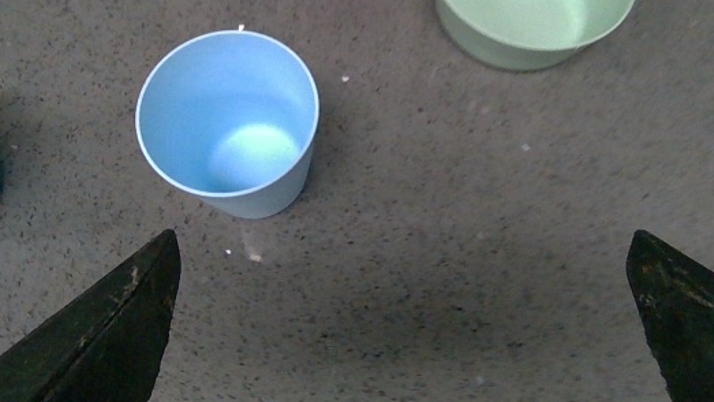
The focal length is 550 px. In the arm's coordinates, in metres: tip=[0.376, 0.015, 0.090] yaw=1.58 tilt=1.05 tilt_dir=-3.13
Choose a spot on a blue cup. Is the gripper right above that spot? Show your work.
Blue cup: at (228, 103)
Going straight down, the gripper lands at: (364, 361)
Gap right in the picture ≈ -0.071 m
Gap up in the picture ≈ 0.117 m
Picture right, in the arm's axes = (cos(yaw), sin(yaw)) = (cos(1.58), sin(1.58)) = (-0.009, 1.000)
Picture up, in the arm's axes = (-sin(yaw), cos(yaw)) = (-1.000, -0.009)
Move = gap right × picture right + gap up × picture up = -0.071 × (-0.009, 1.000) + 0.117 × (-1.000, -0.009) = (-0.116, -0.072) m
Target = tip + move = (0.376, 0.015) + (-0.116, -0.072) = (0.260, -0.057) m
Distance to move = √((-0.116)² + (-0.072)²) = 0.137 m
Lined up (within 0.02 m)? 0.137 ≥ 0.02, so no
